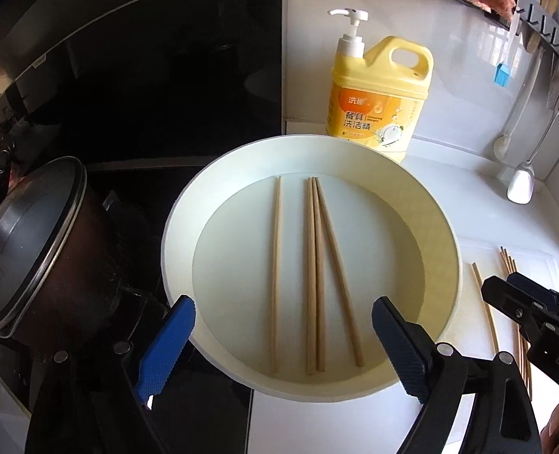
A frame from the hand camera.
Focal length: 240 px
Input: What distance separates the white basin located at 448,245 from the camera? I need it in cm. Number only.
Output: 20.5
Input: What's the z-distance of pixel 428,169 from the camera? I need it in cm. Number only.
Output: 38.4
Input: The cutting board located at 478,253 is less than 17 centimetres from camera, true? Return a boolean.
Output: False
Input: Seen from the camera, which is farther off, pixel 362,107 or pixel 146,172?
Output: pixel 146,172
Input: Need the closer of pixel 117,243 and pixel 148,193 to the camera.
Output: pixel 117,243
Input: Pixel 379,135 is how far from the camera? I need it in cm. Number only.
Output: 31.0
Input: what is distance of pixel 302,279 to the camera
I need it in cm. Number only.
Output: 23.6
